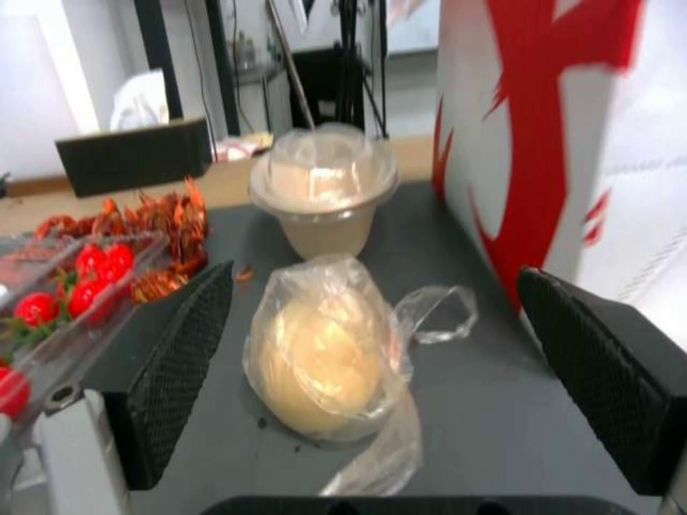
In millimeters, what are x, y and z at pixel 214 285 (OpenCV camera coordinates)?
(-40, 6, 108)

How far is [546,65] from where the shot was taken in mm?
184

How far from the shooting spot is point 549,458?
169mm

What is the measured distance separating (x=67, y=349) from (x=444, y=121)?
368 millimetres

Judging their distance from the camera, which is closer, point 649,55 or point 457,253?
point 649,55

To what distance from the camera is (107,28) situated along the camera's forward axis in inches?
28.41

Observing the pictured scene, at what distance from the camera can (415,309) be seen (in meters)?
0.27

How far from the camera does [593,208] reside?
169 millimetres

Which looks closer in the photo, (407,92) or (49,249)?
(49,249)

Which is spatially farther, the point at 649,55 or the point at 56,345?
the point at 56,345

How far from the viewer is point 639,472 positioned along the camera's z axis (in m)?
0.07

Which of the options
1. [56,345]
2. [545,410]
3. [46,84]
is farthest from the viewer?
[46,84]

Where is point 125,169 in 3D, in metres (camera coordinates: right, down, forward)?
(-0.396, -0.124, 0.624)

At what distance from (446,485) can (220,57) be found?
133.4 centimetres

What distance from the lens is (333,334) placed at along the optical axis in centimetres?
18.9

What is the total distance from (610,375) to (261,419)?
0.18m

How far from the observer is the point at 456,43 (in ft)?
1.00

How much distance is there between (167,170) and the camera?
0.64 m

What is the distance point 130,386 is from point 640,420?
10.7 cm

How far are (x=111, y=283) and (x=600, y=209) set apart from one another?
348 mm

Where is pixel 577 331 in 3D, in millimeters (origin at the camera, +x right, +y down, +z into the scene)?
(62, 14, 92)

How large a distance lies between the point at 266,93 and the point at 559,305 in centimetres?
189.4

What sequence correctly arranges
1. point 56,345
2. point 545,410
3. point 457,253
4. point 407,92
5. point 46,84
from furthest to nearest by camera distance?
point 407,92 > point 46,84 > point 457,253 > point 56,345 > point 545,410
